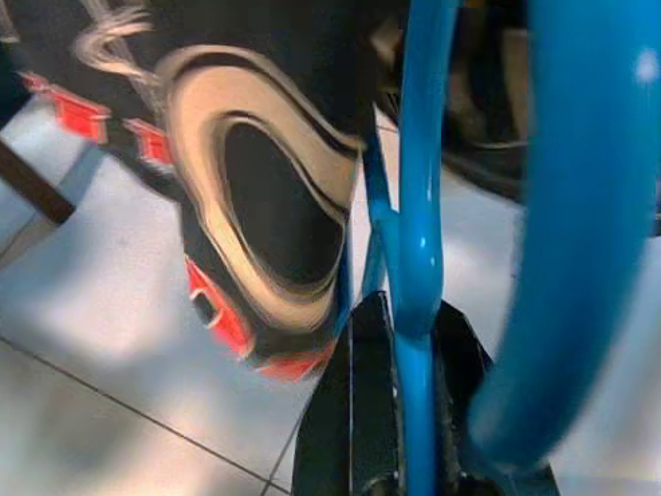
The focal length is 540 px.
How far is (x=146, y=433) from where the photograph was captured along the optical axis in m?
0.665

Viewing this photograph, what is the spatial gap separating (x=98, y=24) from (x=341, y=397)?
0.113 metres

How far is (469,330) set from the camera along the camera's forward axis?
0.081 meters

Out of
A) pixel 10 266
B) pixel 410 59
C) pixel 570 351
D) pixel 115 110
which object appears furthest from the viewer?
pixel 10 266

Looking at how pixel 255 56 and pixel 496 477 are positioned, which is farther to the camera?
pixel 255 56

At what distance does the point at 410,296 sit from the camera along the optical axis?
0.254 ft

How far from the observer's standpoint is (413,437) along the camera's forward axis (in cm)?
7.2

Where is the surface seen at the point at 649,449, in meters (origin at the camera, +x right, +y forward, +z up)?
(0.365, 0.604, -0.231)

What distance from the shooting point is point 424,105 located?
0.079 meters

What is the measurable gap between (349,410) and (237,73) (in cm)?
6.4

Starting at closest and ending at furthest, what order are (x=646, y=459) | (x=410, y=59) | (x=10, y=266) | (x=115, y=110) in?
(x=410, y=59) < (x=115, y=110) < (x=646, y=459) < (x=10, y=266)

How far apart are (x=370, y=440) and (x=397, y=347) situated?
1.5 cm

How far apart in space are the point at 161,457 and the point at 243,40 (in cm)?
64.6

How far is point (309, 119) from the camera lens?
0.098m

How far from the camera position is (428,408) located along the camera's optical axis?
0.073 metres

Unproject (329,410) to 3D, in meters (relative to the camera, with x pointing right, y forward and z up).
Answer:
(0.000, 0.074, -0.022)

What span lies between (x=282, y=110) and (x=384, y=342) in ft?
0.152

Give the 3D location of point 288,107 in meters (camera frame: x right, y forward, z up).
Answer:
(-0.007, 0.098, 0.026)

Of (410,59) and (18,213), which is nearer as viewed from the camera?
(410,59)

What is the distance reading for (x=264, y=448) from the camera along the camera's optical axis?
0.646 metres

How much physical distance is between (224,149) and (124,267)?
73.3cm

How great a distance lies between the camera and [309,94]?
9.5 centimetres

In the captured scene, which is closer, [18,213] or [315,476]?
[315,476]
